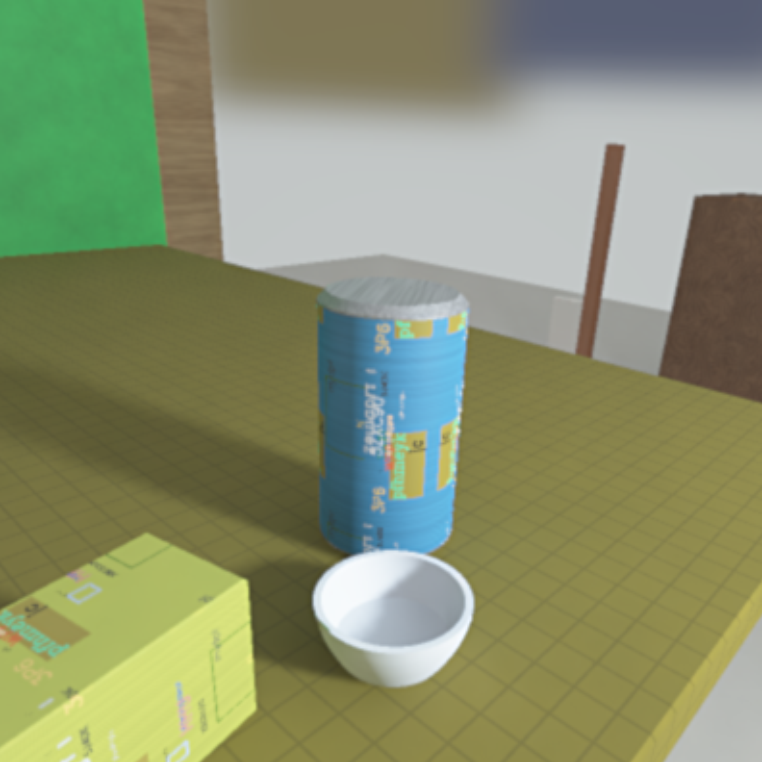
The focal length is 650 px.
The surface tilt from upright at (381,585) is 22 degrees.
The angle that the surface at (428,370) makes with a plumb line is 0 degrees.
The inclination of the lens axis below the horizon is 20 degrees.
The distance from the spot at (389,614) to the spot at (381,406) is 84 millimetres.
